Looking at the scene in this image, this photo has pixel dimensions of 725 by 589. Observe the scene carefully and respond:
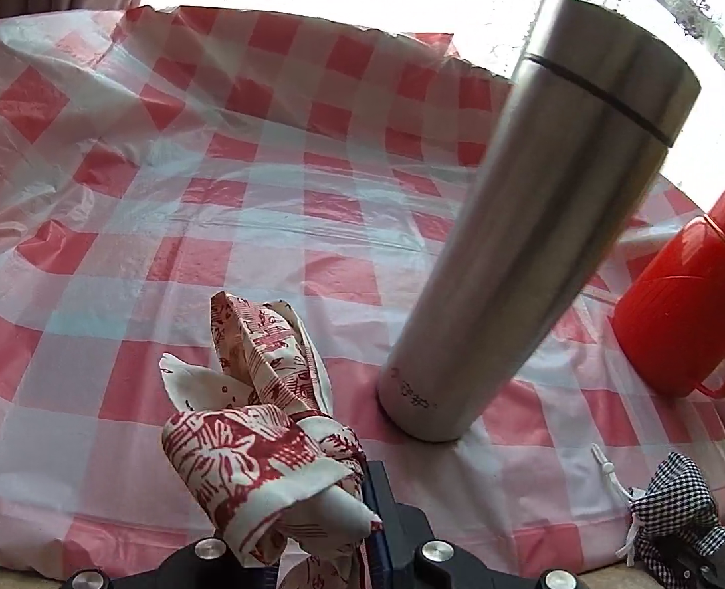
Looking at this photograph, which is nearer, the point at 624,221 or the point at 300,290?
the point at 624,221

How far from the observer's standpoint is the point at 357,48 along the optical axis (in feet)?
1.673

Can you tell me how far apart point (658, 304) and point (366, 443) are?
322mm

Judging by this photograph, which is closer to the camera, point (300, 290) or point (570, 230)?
point (570, 230)

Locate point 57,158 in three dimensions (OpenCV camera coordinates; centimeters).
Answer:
(-25.5, -13.3, 27.0)

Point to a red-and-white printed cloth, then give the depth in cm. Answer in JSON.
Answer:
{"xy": [262, 459], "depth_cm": 7.0}

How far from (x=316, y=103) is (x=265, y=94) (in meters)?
0.072

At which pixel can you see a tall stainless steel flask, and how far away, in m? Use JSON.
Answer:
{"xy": [534, 227], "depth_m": 0.134}

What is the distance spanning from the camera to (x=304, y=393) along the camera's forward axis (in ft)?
0.363

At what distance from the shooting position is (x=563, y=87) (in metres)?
0.108

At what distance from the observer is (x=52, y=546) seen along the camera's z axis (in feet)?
0.364

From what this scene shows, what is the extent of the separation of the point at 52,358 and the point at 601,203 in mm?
274

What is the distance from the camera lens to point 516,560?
0.570ft

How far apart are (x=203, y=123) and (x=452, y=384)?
41.8 centimetres

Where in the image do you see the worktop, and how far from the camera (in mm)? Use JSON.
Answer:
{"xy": [76, 280], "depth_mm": 233}

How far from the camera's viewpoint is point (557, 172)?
0.401ft

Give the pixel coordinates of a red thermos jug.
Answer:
[694, 300]

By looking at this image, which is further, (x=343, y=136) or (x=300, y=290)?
(x=343, y=136)

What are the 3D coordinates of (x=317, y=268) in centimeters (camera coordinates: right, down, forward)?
(-3.3, -1.9, 30.6)

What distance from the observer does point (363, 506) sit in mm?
74

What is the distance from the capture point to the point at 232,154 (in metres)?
0.432
